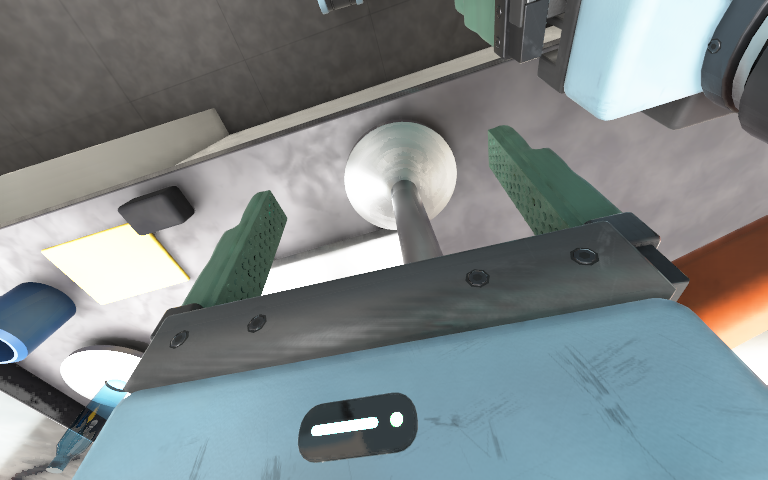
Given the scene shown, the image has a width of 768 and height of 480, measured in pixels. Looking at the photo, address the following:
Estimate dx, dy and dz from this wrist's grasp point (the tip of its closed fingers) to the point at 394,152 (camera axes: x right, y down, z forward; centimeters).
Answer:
(1.2, -4.6, 10.8)

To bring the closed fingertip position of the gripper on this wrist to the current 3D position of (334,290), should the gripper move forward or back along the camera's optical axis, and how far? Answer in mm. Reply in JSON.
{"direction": "back", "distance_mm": 81}

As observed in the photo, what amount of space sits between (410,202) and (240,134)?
3.247 ft

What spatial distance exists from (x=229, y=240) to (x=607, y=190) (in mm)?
387

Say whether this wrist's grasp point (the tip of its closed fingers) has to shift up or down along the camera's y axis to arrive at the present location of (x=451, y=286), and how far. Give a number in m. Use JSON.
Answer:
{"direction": "down", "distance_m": 0.042}

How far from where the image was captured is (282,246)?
0.349 meters

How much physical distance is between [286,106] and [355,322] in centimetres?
118.8

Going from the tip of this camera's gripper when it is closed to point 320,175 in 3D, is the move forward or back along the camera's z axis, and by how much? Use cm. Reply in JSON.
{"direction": "forward", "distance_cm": 15.6}

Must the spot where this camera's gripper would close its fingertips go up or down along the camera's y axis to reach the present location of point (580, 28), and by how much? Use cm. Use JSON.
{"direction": "up", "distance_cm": 4.0}

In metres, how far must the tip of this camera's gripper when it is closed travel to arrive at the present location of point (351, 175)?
0.130

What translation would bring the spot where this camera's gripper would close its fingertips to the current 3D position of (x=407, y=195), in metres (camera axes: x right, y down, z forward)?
(0.021, -0.003, 0.076)

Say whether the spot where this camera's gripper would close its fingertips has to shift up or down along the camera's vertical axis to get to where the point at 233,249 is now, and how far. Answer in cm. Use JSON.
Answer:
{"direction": "down", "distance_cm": 3.6}

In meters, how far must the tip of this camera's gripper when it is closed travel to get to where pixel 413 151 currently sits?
0.122

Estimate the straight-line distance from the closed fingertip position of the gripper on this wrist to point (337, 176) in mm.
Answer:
167

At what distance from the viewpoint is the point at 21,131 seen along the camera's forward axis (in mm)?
1070

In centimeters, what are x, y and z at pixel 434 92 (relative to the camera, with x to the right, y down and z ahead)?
(4.7, -13.7, 26.9)

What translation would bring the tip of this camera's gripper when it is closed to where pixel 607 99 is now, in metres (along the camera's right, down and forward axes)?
(0.078, -0.015, -0.052)

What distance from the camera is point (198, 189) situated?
1.004 ft

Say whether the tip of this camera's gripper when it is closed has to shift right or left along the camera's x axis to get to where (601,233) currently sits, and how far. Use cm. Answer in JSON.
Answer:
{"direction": "right", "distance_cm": 4.8}

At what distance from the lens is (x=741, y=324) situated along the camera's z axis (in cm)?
9.0
